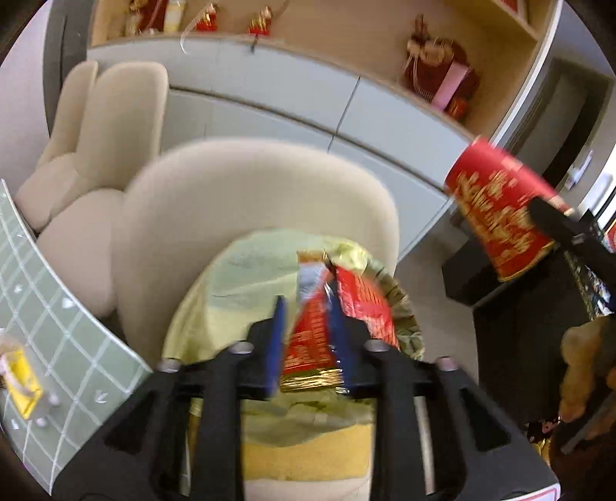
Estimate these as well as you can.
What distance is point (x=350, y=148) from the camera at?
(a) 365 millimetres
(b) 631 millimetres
b
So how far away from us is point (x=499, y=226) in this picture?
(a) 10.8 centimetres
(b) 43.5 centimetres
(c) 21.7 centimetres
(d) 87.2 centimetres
a
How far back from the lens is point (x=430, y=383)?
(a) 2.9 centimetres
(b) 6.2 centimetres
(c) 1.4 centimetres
b
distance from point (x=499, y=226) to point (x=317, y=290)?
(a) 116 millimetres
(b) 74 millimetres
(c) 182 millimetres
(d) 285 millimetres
a
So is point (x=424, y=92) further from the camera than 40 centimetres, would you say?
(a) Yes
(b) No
a
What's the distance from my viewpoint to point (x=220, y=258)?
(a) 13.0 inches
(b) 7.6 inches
b
